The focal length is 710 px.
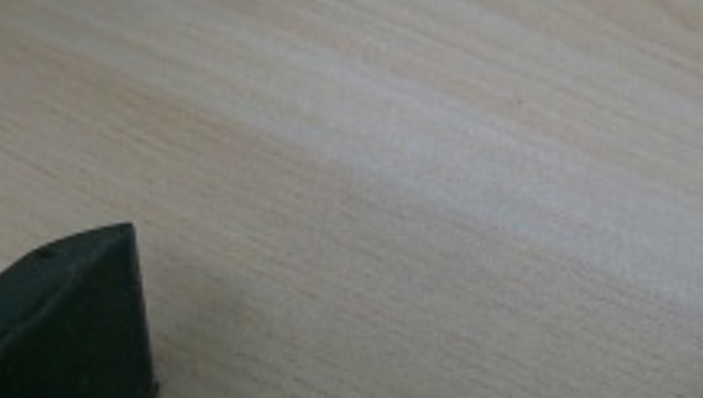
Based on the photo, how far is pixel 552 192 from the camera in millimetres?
108

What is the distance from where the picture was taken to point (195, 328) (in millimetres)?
103

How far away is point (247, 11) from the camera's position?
13.1 centimetres

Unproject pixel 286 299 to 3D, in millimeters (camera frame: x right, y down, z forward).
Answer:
(-9, 15, 104)

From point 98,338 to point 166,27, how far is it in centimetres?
7.2

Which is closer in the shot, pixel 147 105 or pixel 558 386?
pixel 558 386

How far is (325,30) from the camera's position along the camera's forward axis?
12.7 cm

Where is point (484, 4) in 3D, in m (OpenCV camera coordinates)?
(0.025, -0.036, 0.127)

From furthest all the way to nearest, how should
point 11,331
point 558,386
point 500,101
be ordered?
1. point 500,101
2. point 558,386
3. point 11,331

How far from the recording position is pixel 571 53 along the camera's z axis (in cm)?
12.0

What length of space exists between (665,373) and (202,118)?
3.25 inches

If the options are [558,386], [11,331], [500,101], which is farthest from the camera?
[500,101]

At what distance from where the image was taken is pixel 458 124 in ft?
0.379

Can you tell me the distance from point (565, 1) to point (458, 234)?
5.1 cm

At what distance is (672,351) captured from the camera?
9.5cm

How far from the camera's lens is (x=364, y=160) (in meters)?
0.114

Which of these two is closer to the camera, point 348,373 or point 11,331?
point 11,331

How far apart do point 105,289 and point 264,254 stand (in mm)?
34

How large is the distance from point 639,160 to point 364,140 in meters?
0.045

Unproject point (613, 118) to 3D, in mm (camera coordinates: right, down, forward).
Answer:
(44, -14, 114)

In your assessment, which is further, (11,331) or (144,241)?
(144,241)

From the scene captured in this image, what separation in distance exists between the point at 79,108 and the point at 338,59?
4.5 centimetres

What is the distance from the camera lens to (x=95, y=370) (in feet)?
0.244
